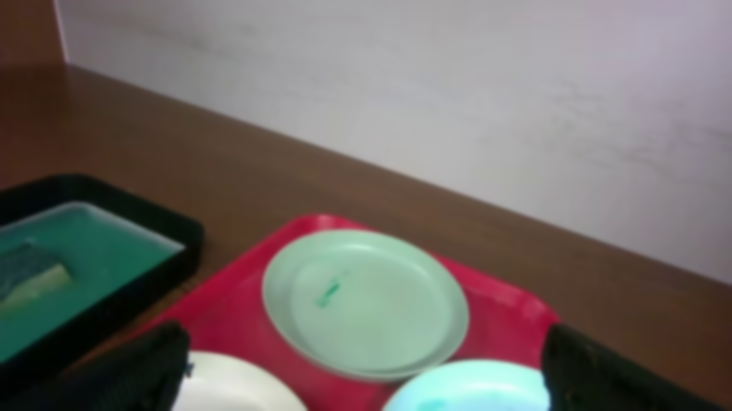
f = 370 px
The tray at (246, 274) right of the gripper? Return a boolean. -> false
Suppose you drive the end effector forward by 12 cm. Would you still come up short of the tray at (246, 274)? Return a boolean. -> true
